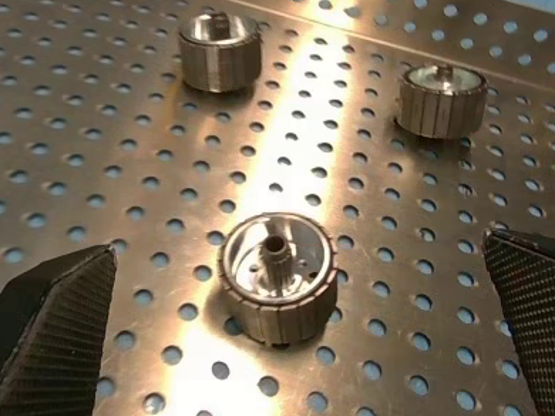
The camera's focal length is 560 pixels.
Can I get the width of the ribbed silver roller seen at (x=441, y=97)?
A: 7.4 cm B: 3.4 cm
B: 3.4 cm
Camera-to-ribbed silver roller seen at (x=441, y=97) range?
A: 10.1 cm B: 47.9 cm C: 21.9 cm
C: 21.9 cm
